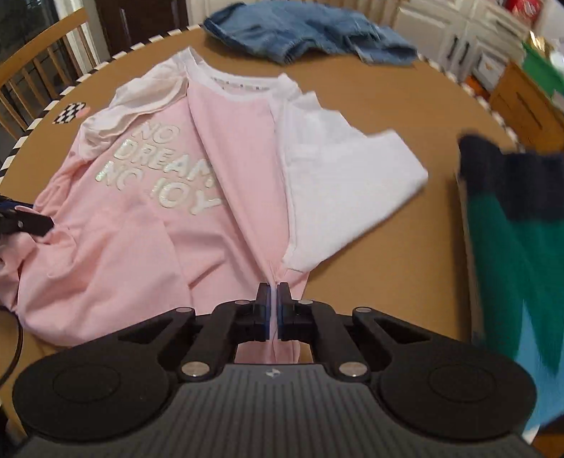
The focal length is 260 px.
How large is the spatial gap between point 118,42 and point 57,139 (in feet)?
6.494

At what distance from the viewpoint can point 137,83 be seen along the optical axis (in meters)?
0.255

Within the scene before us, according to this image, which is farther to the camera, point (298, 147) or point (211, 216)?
point (298, 147)

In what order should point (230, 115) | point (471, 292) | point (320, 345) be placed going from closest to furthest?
point (320, 345) → point (471, 292) → point (230, 115)

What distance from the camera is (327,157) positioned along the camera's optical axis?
0.235m

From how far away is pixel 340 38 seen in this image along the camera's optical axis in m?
0.373

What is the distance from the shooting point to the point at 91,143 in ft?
0.706

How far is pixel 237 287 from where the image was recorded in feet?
0.544

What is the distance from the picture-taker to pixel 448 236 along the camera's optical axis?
0.221m

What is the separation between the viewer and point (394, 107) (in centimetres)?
31.7

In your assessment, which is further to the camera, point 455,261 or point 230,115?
point 230,115

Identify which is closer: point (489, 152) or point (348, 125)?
point (489, 152)

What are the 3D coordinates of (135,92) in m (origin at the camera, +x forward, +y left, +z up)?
(0.251, 0.170, 0.162)

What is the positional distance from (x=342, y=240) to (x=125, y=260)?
159 mm

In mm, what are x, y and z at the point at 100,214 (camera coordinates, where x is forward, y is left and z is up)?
(177, 143, 12)

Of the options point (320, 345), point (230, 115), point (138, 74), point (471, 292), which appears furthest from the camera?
point (138, 74)

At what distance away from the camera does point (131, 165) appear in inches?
8.22

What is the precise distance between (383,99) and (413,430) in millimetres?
379

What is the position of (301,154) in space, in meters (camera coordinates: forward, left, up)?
(0.227, -0.017, 0.065)

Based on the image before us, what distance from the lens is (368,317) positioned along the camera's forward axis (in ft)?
0.273

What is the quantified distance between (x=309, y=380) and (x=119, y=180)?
220 millimetres

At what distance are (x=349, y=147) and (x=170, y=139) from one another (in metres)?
0.173

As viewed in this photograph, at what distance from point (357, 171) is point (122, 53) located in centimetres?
53.0
